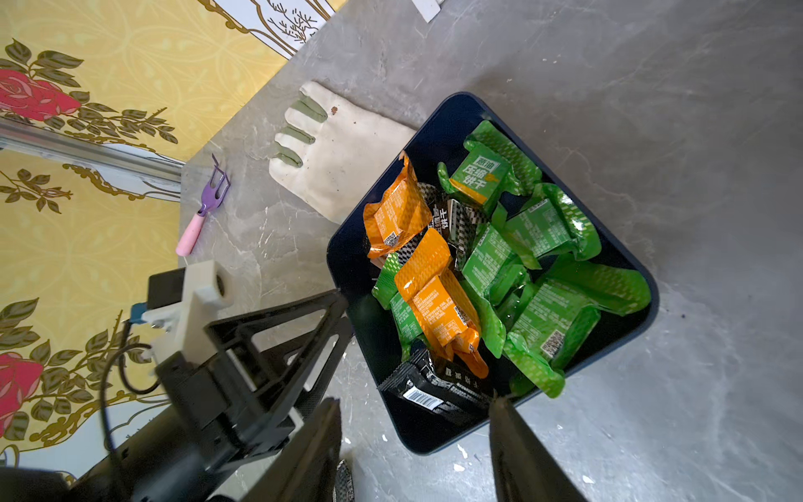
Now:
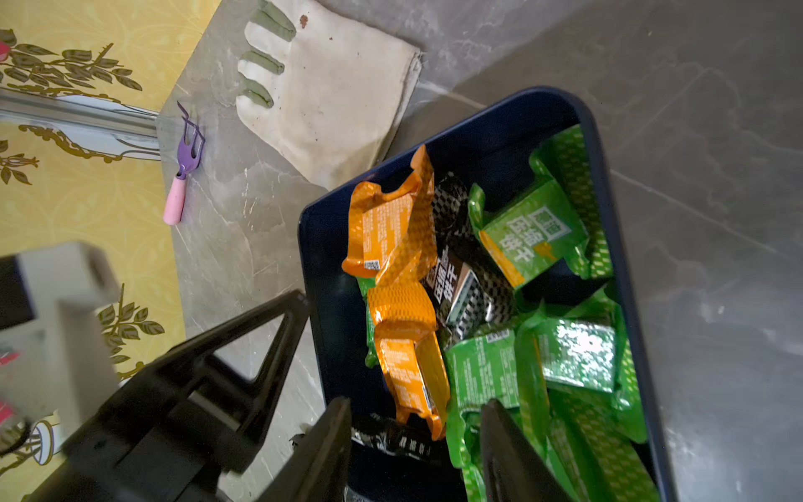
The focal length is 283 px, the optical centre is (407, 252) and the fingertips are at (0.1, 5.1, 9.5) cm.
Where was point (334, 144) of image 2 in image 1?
[352, 193]
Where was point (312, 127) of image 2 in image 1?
[335, 181]
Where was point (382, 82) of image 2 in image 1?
[392, 151]
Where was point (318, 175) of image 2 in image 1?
[337, 216]
